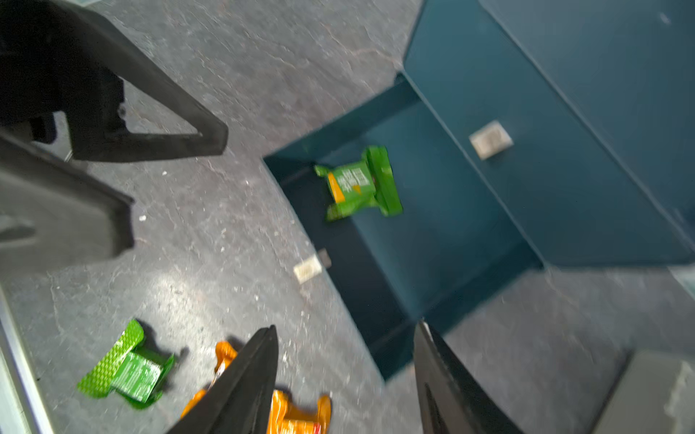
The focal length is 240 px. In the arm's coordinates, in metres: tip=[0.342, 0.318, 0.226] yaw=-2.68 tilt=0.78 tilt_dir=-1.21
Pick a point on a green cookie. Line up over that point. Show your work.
Green cookie: pixel (357, 184)
Where the gripper would land: (325, 312)
Offset right in the image ≈ 0.025 m
Offset up in the image ≈ 0.115 m
Image right, in the arm's axes = (cos(yaw), sin(yaw)) = (cos(-2.68), sin(-2.68)) = (-0.895, -0.445)
Image up, in the arm's axes = (-sin(yaw), cos(yaw)) = (0.445, -0.895)
Move = offset right · image right + offset up · image up = 0.025 · (-0.895, -0.445) + 0.115 · (0.445, -0.895) = (0.029, -0.114) m
Goal = tip + move = (0.342, 0.318) + (0.029, -0.114) = (0.371, 0.204) m
Length of the move = √(0.029² + (-0.114)²) = 0.118 m
Lined up before the move (within 0.02 m)? 0.118 ≥ 0.02, so no
